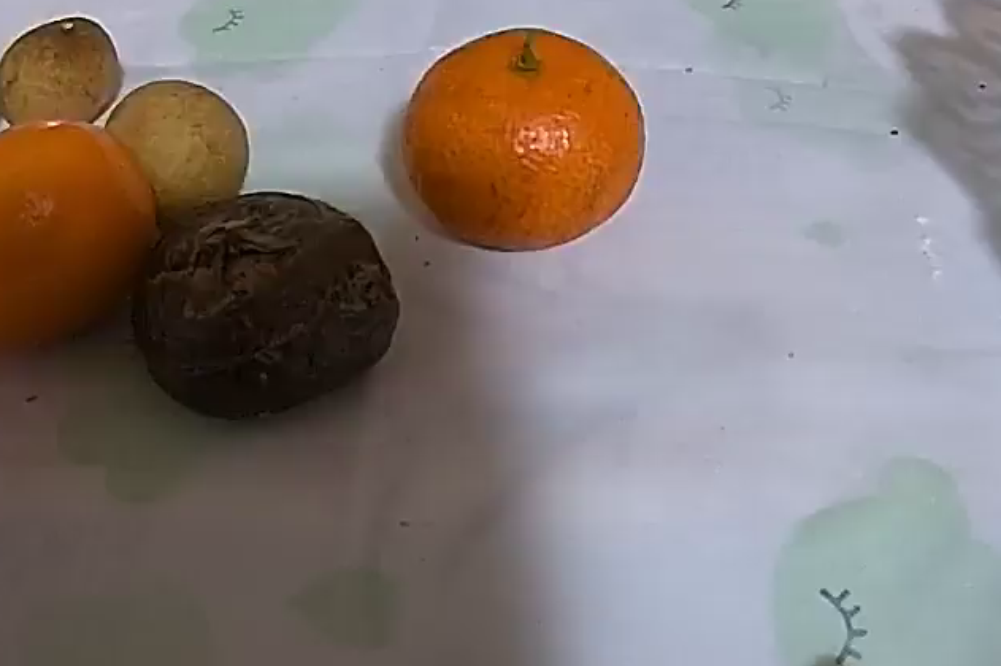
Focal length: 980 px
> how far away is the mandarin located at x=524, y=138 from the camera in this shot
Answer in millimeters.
143
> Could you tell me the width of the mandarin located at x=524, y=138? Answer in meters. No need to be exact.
0.04
